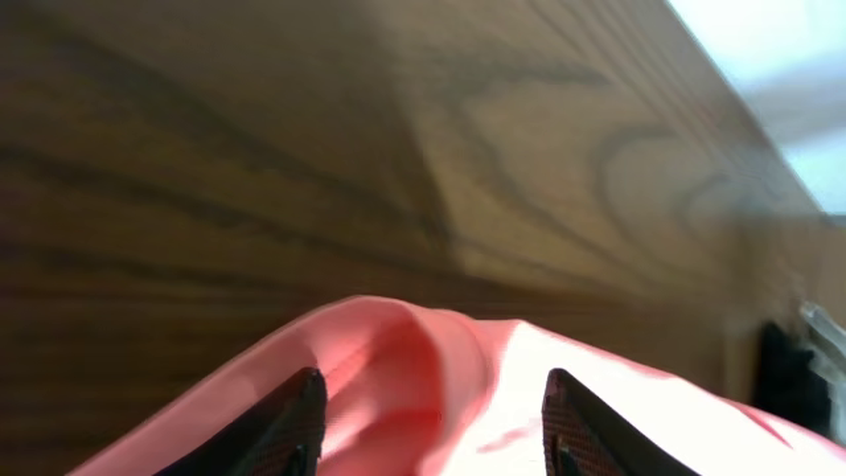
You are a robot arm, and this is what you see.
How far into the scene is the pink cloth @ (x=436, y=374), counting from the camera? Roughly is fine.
I'd say 10 cm.
